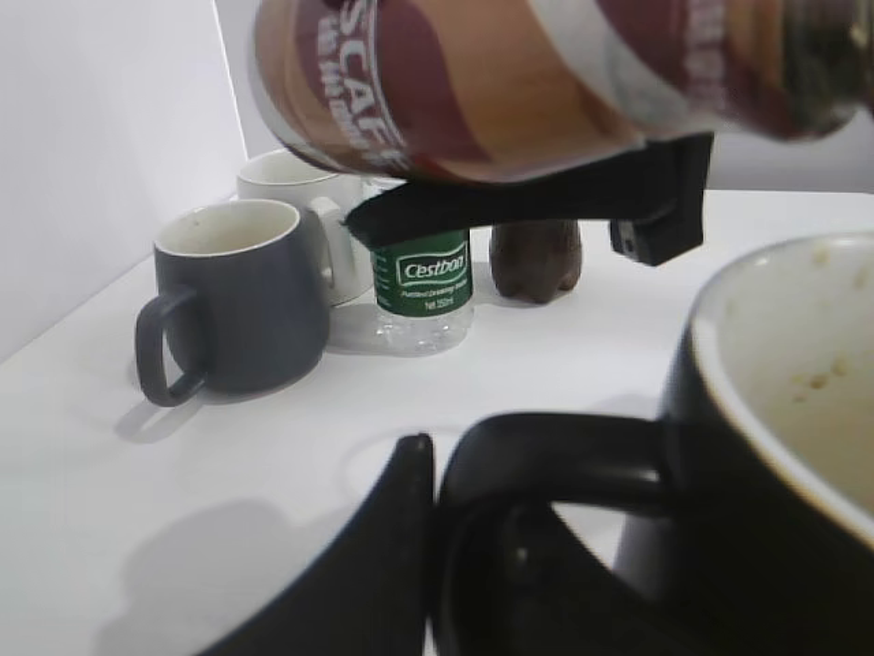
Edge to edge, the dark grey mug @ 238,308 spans 96 millimeters.
